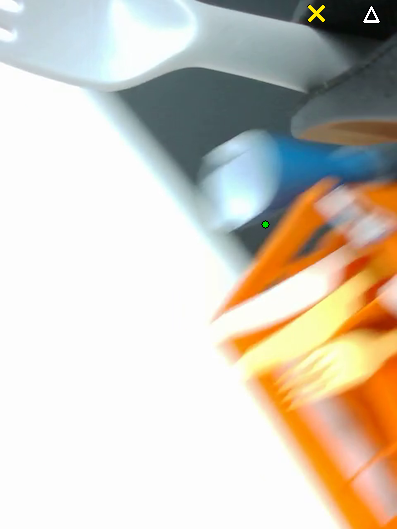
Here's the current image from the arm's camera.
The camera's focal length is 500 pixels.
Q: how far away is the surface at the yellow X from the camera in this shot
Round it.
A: 0.10 m
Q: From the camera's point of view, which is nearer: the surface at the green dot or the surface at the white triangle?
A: The surface at the white triangle
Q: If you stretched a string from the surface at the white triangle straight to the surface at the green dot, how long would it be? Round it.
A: 0.53 m
